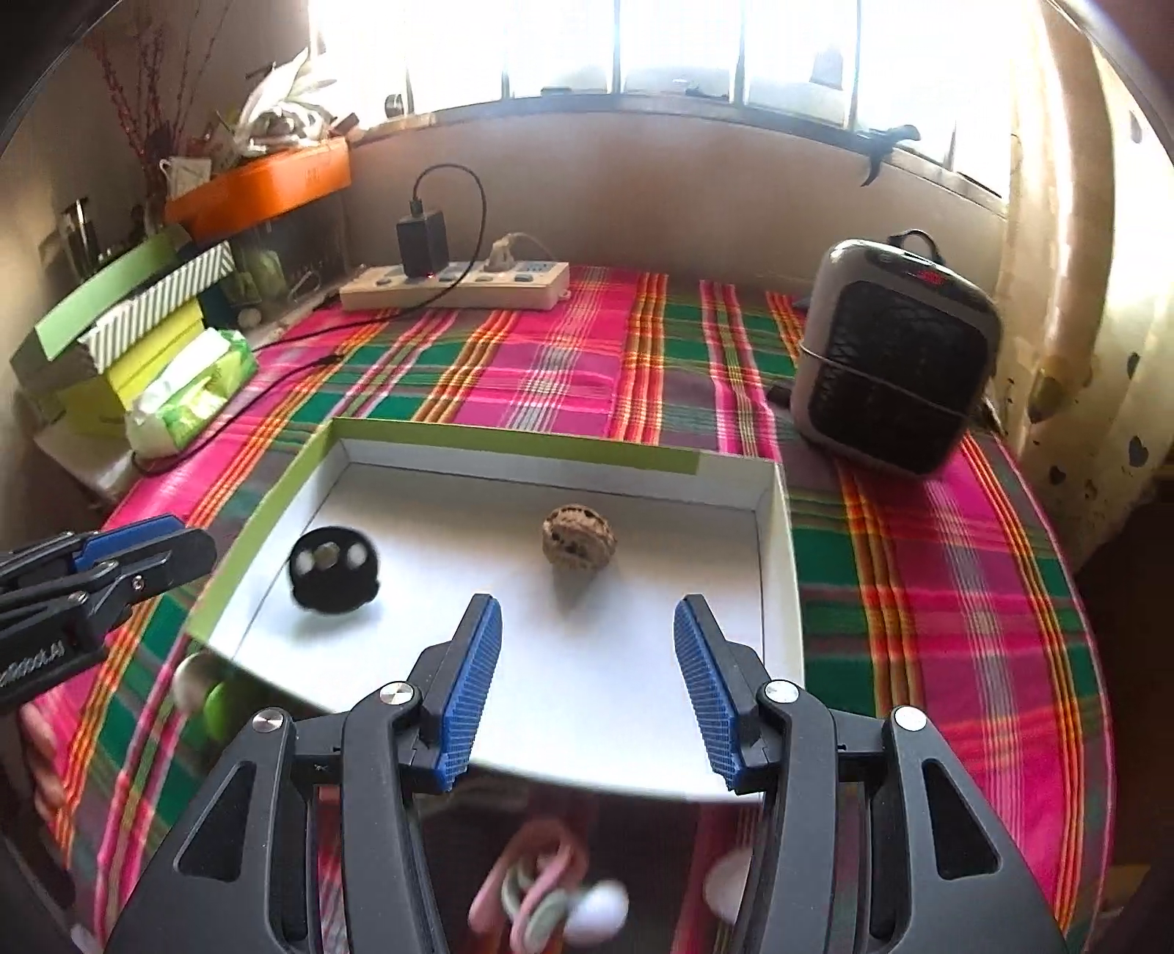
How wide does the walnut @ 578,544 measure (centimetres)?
3.1 centimetres
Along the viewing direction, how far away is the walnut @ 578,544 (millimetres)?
182 millimetres
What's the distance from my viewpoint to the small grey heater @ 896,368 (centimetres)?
19.3 centimetres
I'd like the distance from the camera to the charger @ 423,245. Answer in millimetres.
388 millimetres
